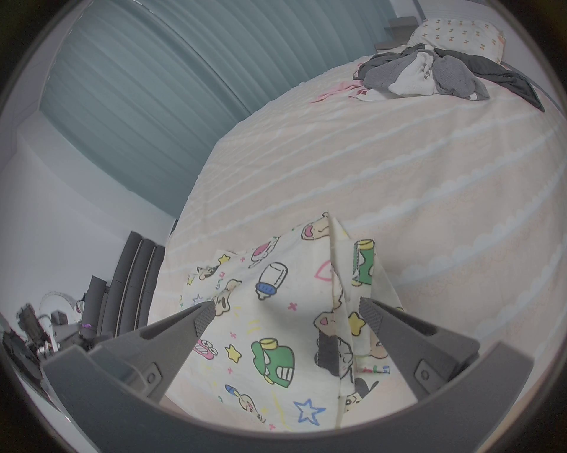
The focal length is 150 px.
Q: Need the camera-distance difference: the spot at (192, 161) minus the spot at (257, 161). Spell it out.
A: ninety-seven centimetres
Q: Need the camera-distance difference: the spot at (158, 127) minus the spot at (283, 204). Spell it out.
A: seventy-six centimetres
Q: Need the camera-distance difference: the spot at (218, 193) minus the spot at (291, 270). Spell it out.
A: thirty-three centimetres
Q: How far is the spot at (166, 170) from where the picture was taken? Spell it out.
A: one hundred thirty-eight centimetres
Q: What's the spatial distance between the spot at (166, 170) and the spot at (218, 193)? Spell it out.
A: one hundred fifty-one centimetres
